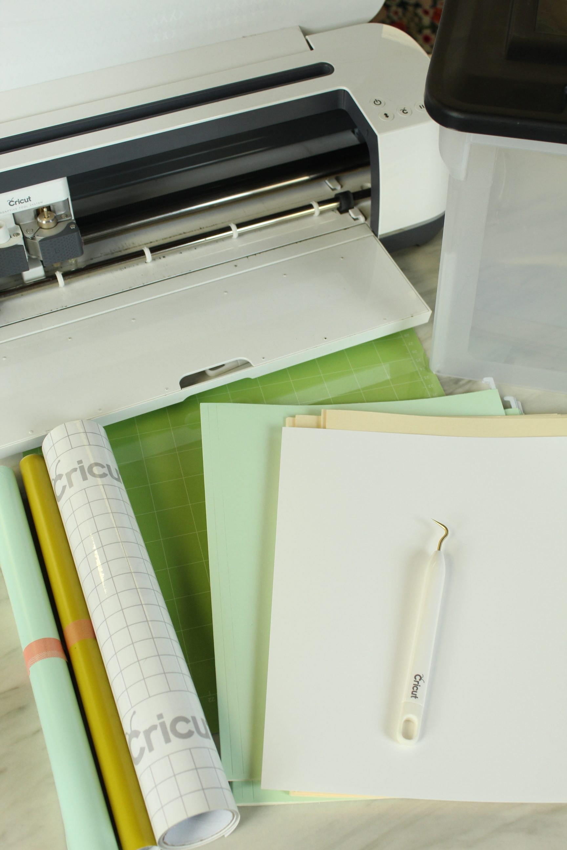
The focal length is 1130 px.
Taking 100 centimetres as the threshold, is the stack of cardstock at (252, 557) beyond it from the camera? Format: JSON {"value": false}
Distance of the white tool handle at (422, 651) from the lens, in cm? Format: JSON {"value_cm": 77.3}
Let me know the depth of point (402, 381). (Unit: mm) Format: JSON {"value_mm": 942}
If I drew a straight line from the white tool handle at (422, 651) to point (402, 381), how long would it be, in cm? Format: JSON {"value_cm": 25.5}
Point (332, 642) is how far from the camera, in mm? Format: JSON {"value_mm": 787}
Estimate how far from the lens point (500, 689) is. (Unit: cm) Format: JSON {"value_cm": 77.1}
